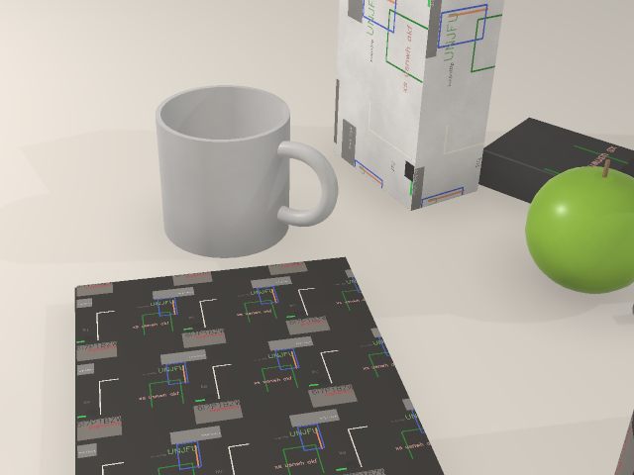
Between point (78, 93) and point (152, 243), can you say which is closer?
point (152, 243)

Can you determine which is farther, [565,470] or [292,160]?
[292,160]

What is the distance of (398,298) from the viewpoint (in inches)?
19.95

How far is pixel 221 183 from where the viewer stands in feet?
1.668

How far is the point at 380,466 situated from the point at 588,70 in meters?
0.535

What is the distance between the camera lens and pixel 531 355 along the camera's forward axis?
18.39 inches

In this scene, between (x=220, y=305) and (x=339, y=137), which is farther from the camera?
(x=339, y=137)

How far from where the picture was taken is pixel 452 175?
59.2cm

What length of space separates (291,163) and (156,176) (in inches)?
3.80

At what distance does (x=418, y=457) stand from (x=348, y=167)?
0.949 feet

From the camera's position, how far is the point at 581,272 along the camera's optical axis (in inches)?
19.03

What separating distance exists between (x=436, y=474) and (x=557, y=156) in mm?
291

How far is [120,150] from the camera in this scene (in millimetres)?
650

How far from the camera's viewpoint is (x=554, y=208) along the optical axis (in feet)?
1.597

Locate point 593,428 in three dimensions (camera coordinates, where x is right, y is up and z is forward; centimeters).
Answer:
(13.2, -9.1, 42.3)

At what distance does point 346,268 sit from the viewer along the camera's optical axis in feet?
1.668

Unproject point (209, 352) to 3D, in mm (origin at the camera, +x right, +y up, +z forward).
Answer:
(-54, -57, 443)
